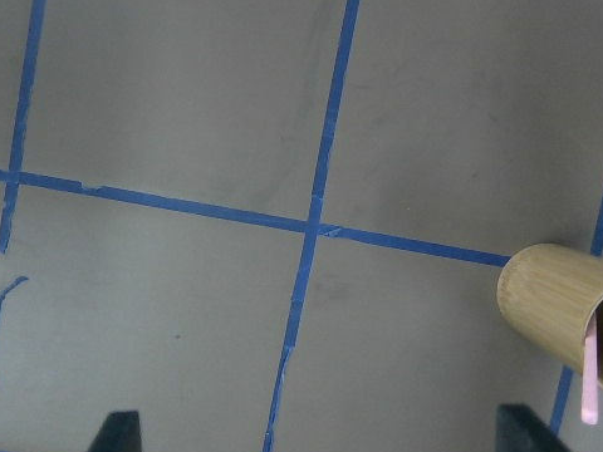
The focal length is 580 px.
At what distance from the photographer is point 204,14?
0.45 meters

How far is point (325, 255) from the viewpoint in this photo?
0.48m

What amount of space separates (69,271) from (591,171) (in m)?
0.43

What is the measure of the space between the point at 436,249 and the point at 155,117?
253 millimetres

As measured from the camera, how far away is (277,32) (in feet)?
1.49

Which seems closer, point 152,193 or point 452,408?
point 152,193

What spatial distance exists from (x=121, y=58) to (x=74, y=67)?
0.123 ft

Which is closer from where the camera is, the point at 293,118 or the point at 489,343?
the point at 293,118

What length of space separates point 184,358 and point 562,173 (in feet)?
1.14

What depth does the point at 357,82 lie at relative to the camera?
0.46m

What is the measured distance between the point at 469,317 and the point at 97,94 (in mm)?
355

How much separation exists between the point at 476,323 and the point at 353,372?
11.1cm

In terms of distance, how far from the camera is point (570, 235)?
19.33 inches

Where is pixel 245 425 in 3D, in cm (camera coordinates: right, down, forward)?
(-4.8, 16.8, 49.6)

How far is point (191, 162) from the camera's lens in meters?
0.46

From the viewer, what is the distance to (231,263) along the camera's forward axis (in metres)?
0.48

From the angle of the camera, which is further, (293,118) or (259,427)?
(259,427)

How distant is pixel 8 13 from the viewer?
1.443 feet

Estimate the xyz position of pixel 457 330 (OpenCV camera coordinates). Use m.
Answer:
(0.131, 0.088, 0.496)

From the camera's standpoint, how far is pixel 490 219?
0.48 m

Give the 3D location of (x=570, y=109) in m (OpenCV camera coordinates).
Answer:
(0.218, -0.094, 0.477)
